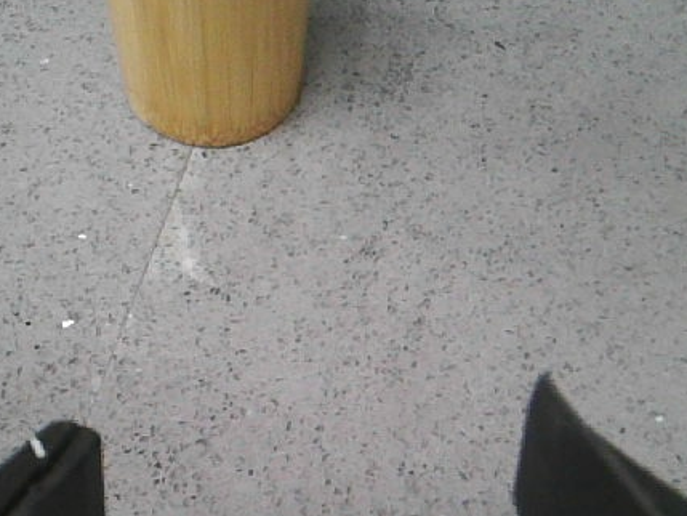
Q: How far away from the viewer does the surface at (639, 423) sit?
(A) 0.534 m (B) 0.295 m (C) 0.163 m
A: B
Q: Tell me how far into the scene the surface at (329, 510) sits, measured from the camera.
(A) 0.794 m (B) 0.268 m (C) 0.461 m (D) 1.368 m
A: B
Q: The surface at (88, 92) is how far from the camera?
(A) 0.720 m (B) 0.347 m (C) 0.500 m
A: B
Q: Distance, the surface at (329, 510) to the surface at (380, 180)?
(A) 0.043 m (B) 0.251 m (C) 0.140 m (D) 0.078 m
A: C
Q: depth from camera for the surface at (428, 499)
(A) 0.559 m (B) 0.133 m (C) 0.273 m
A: C
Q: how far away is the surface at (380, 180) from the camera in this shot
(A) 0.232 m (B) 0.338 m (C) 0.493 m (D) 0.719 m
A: B
